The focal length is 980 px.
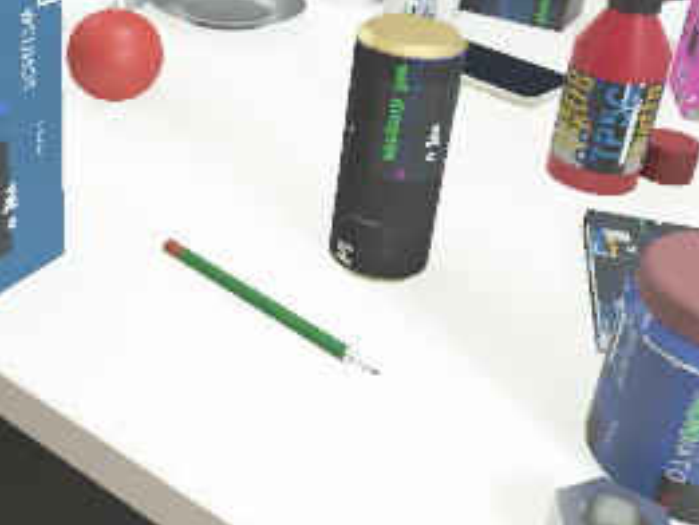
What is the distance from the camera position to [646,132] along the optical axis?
25.00 inches

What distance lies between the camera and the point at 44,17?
16.93 inches

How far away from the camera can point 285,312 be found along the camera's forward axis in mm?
490

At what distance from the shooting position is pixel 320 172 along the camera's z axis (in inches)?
24.81

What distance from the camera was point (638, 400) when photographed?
1.347ft

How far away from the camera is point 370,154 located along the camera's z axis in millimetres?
494

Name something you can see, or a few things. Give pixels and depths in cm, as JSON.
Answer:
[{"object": "cap", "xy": [670, 156], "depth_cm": 66.2}]

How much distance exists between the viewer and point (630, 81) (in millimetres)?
608
